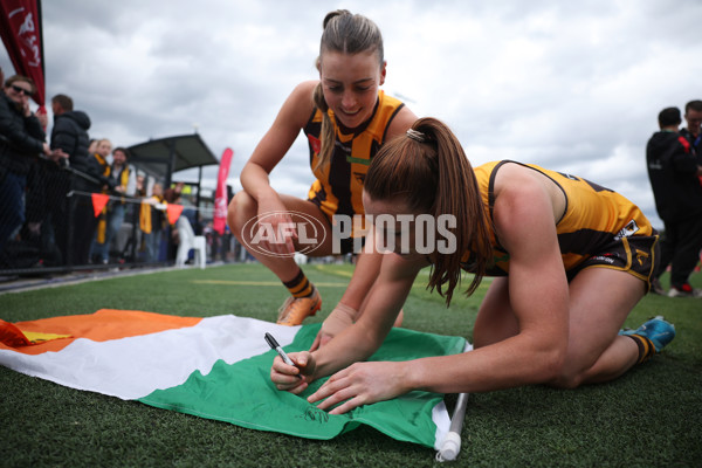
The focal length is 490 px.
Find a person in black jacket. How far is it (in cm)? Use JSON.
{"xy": [75, 180], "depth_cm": 416.9}
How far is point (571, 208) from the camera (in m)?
1.439
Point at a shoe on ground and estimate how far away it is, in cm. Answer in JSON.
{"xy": [655, 332], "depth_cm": 186.7}
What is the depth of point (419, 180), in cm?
119.1
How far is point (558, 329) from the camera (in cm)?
115.3
